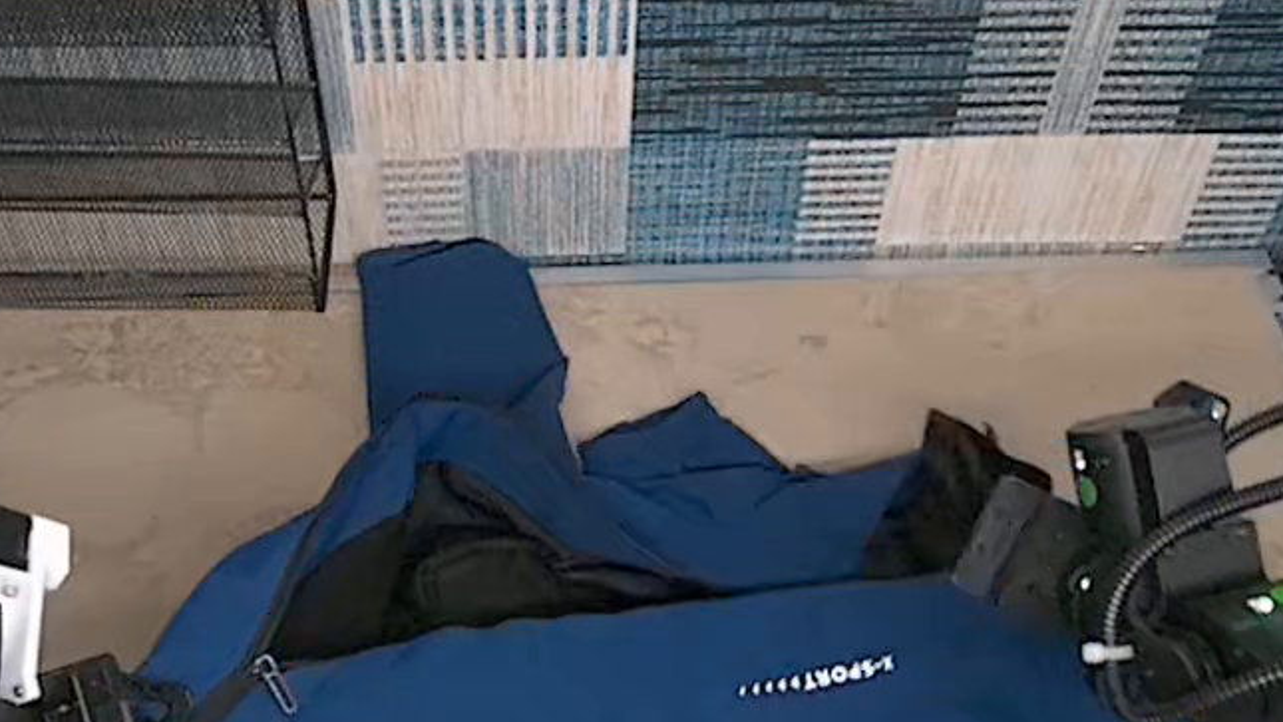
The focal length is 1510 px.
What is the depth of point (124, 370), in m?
1.174
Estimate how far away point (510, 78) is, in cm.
112.2
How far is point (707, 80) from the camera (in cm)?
113.2
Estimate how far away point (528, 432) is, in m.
1.082
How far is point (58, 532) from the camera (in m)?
0.706
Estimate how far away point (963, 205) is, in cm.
122.9
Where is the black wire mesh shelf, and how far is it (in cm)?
(18, 84), 111.9 cm
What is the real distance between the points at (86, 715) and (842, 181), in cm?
78.2
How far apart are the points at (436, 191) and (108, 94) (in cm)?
26.0
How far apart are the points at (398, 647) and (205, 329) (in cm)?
46.9
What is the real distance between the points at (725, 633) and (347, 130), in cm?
49.5
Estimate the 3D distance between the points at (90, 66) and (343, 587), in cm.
46.5
